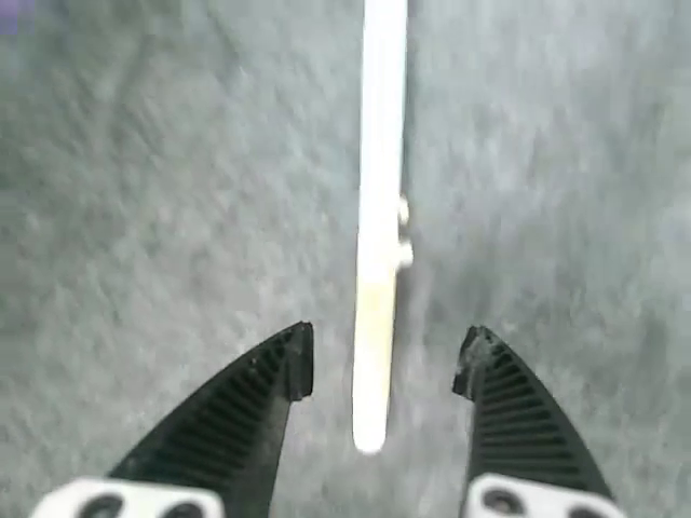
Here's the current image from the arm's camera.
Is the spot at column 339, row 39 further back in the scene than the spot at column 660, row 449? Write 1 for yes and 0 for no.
0
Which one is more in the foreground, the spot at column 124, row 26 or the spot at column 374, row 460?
The spot at column 124, row 26.
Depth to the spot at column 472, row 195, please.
Roughly 16.3 centimetres.
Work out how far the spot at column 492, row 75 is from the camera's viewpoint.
Roughly 15.7 centimetres.
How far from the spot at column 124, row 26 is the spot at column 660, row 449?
Roughly 23.3 centimetres.
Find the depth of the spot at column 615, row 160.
Roughly 16.4 centimetres.
